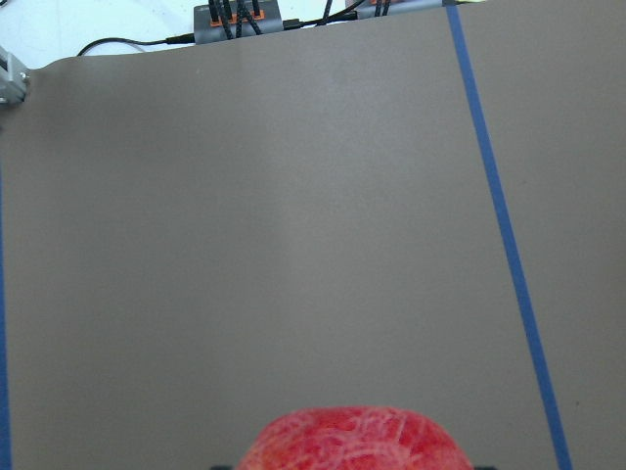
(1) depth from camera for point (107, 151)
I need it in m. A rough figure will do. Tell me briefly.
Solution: From the lens, point (107, 151) is about 0.37 m away.
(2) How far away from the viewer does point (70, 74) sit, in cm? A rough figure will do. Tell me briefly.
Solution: The range from the camera to point (70, 74) is 38 cm.
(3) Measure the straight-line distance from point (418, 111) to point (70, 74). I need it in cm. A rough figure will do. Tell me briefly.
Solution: Going straight from point (418, 111) to point (70, 74) covers 30 cm.
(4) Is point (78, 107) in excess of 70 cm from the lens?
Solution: No.
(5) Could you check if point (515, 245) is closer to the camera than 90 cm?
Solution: Yes.
